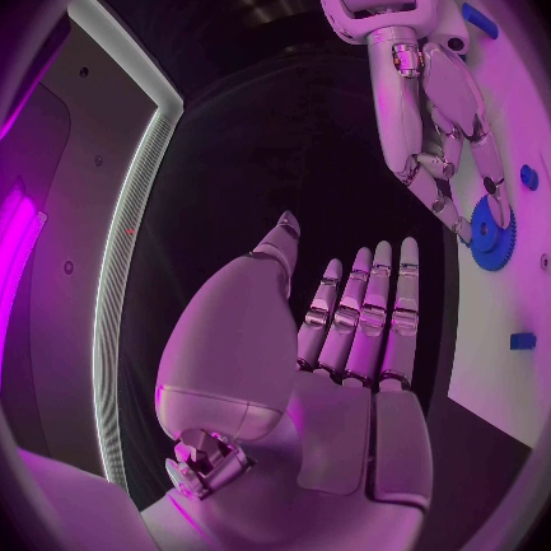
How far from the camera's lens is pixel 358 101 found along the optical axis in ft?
1.653

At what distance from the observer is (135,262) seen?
0.993 meters

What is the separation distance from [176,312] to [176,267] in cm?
17.2

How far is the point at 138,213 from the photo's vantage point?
1.072m

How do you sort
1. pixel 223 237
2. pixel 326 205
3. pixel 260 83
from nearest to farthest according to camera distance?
pixel 326 205 → pixel 223 237 → pixel 260 83

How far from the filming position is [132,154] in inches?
39.87

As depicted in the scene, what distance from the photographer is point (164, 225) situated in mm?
884

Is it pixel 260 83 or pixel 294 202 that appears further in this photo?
pixel 260 83

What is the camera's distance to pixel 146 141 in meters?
1.103

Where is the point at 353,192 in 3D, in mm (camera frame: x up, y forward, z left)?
(195, 459, -229)

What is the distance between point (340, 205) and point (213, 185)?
1.930 ft

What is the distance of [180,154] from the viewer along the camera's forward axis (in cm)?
104.5

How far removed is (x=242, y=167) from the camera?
684 millimetres

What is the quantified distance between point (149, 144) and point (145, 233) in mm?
731

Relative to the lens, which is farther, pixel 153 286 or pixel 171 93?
pixel 171 93

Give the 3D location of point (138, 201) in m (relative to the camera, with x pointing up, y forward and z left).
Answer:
(0.457, 1.070, 1.087)

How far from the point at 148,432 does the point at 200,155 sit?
1265 millimetres

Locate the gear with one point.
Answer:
[489, 232]
